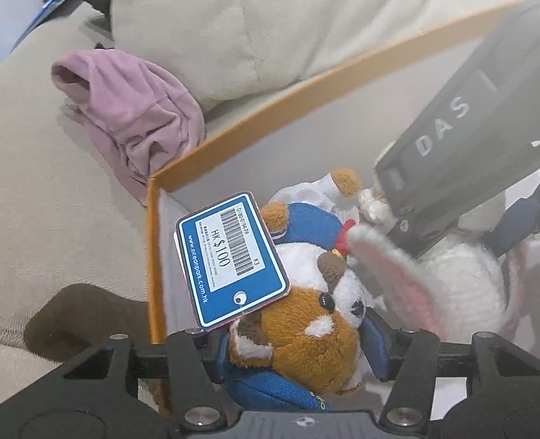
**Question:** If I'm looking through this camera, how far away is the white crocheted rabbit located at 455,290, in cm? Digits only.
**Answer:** 13.7

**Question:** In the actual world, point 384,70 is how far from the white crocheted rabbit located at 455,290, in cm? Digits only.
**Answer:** 11.5

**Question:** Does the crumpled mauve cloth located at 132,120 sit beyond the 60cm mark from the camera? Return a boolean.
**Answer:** false

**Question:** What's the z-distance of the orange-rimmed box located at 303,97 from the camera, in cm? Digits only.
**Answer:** 16.6

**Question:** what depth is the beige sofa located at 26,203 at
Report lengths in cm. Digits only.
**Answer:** 29.3

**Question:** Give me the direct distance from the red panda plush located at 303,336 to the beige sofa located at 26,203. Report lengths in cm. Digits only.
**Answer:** 32.4

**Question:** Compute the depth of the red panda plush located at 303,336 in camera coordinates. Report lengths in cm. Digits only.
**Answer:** 11.5

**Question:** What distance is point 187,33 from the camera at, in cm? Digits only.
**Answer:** 34.3

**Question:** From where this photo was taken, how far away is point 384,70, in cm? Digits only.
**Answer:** 16.1

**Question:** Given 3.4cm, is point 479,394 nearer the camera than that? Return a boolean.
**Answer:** false

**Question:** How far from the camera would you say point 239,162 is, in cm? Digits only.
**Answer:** 18.7

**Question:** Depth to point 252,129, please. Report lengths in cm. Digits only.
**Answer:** 17.5

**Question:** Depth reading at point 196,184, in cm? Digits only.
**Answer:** 19.2

